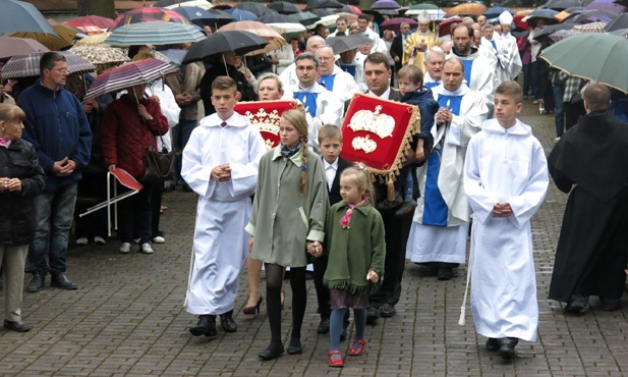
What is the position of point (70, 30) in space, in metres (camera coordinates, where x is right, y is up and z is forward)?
(-3.17, 2.06, 15.30)

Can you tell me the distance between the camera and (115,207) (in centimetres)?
1245

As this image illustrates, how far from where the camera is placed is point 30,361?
827 centimetres

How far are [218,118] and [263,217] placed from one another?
105 centimetres

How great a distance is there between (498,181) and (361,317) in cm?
140

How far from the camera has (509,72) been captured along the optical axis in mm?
20500

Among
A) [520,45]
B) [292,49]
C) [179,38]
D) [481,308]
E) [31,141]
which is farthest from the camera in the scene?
[520,45]

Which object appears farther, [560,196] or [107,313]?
[560,196]

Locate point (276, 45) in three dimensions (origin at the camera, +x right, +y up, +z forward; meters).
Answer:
(-0.53, 2.02, 16.56)

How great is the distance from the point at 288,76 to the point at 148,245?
2.33 meters

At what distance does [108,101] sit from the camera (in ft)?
41.7

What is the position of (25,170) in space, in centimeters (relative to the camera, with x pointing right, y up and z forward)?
(-223, 14, 910)

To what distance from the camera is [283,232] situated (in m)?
8.25

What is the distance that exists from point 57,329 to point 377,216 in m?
2.79

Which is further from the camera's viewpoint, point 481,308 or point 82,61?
point 82,61

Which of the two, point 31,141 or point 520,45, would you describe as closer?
point 31,141

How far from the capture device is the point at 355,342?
27.3ft

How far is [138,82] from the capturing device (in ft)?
37.2

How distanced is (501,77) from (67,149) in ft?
36.1

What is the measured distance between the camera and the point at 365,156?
9188 mm

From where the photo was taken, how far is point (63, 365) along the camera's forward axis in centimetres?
817

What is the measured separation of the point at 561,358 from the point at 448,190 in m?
3.11

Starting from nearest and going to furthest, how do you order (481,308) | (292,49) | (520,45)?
(481,308) → (292,49) → (520,45)
